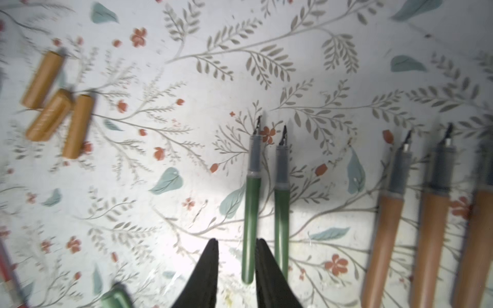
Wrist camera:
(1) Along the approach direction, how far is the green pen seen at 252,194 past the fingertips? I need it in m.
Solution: 0.043 metres
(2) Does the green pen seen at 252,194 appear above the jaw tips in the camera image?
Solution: yes
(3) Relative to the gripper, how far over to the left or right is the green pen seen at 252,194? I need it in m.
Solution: 0.009 metres to the right
